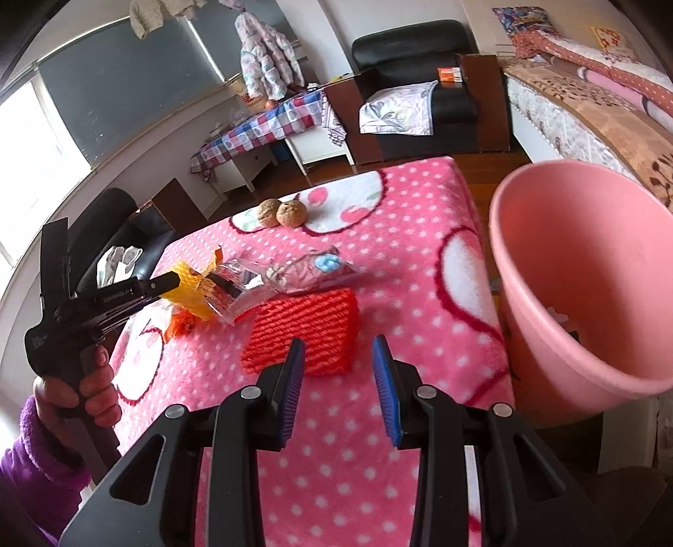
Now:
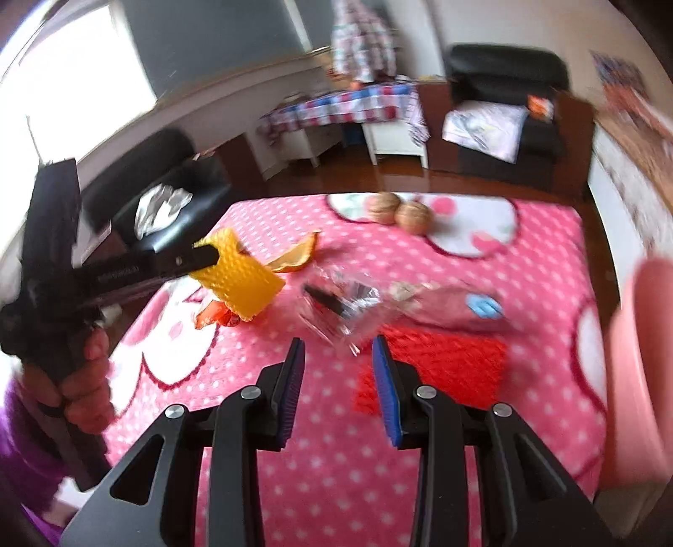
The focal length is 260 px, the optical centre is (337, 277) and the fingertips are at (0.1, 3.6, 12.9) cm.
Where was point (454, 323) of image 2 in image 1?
[311, 285]
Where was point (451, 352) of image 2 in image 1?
[305, 309]
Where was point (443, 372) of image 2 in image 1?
[300, 326]
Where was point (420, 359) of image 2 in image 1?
[283, 321]
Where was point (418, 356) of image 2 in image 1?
[282, 319]
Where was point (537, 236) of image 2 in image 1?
[404, 192]
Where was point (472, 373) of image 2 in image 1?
[322, 322]
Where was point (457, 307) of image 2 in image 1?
[309, 271]
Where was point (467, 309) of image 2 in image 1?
[317, 270]
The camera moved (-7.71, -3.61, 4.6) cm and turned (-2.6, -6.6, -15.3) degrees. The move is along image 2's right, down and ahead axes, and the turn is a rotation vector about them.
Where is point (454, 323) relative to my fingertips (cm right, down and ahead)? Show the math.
Match in image 1: (311, 285)
Lens distortion: too large to triangulate
Depth by eye ≈ 16.3 cm
Right of the camera ≈ 8.0 cm
Down from the camera ≈ 3.1 cm
Offset = (right, down, depth) - fingertips = (8.0, 3.1, 16.3) - (0.1, 3.6, 12.9) = (7.9, -0.5, 3.4) cm
Between the fingers? no
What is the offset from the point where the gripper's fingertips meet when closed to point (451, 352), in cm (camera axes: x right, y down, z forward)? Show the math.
Match in image 1: (305, 309)
Lens distortion: too large to triangulate
Depth by eye ≈ 14.4 cm
Right of the camera ≈ 7.0 cm
Down from the camera ≈ 4.6 cm
Offset = (right, down, depth) - fingertips = (7.0, 4.6, 14.4) - (0.1, 3.6, 12.9) = (6.9, 1.0, 1.5) cm
Between the fingers? no
